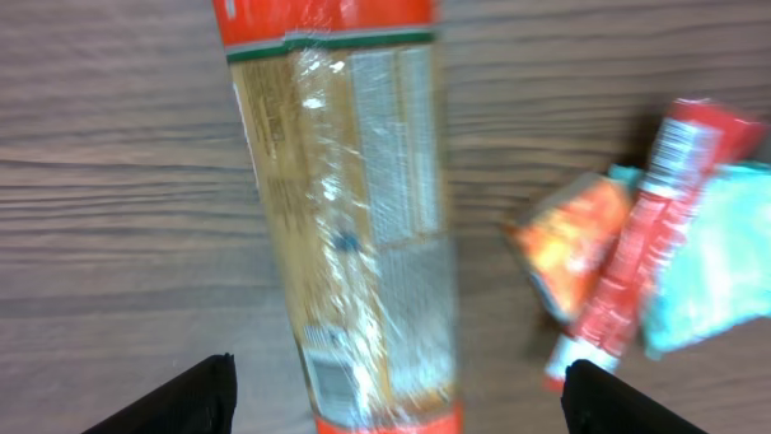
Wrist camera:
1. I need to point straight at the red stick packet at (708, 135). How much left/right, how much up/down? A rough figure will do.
right: 13 cm, up: 3 cm
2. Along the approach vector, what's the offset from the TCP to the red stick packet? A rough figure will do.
11 cm
